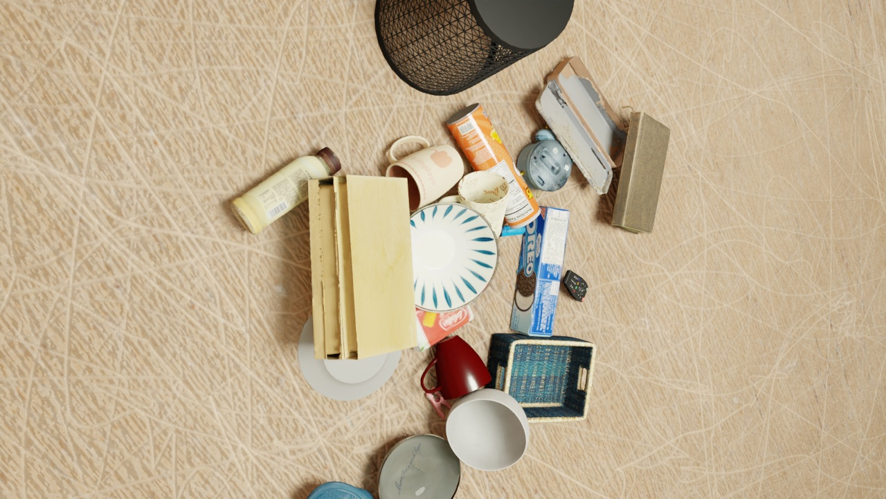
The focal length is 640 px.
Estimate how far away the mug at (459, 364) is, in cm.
104.6
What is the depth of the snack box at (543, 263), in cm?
112.1
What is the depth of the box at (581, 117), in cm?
112.7
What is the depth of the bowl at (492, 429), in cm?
103.2
